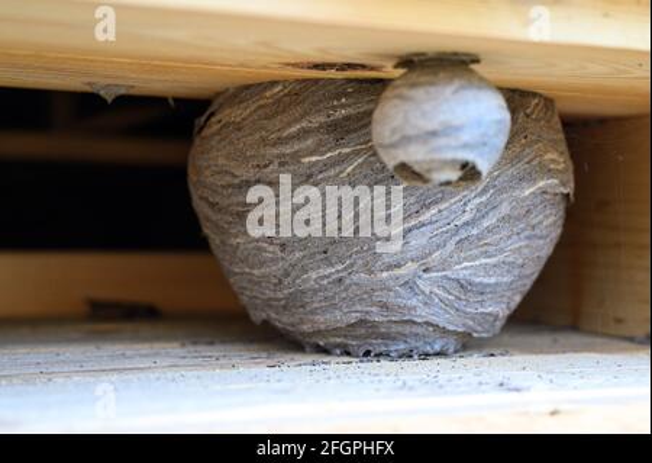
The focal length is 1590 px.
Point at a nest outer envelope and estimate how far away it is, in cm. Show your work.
Location: (351, 275)
Edges: (191, 185), (551, 251)
Apparent size = √((551 - 191)² + (251 - 185)²) = 366 px
Actual size ≈ 16.0 cm
Depth = focal length · actual size / apparent size = 1590 · 16.0 / 366 = 69.5 cm
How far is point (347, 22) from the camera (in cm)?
57.9
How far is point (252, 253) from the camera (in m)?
0.706
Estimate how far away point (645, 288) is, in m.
0.793
